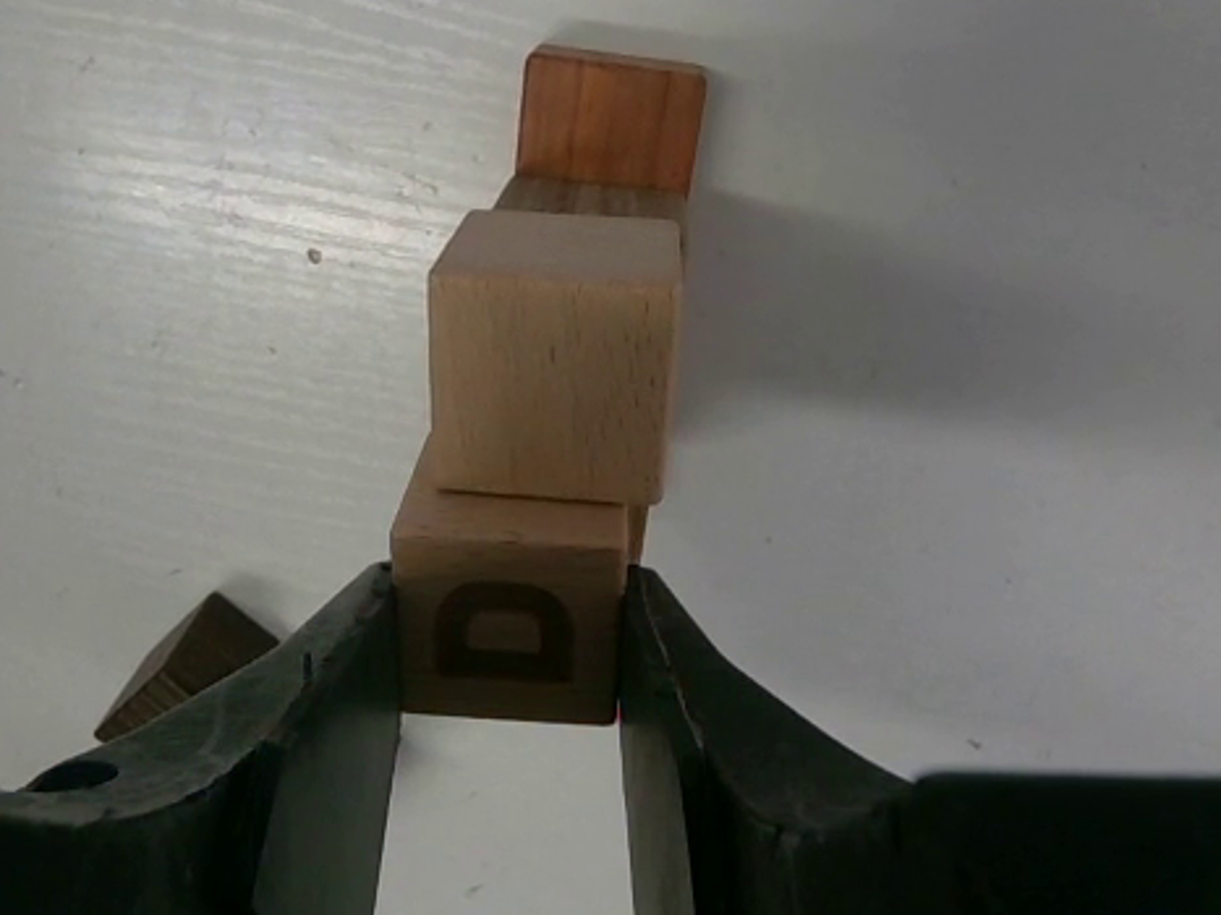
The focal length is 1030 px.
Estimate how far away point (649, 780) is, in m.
0.101
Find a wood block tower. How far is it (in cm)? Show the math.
Position in the image: (560, 283)
Edges: (432, 370), (670, 405)
Apparent size = sqrt((670 - 432)**2 + (405 - 370)**2) = 241 px
Real size ~ 2.9 cm
Depth = focal length * real size / apparent size = 1030 * 2.9 / 241 = 12.4 cm
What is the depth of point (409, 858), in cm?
27.9
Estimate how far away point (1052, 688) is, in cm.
23.0
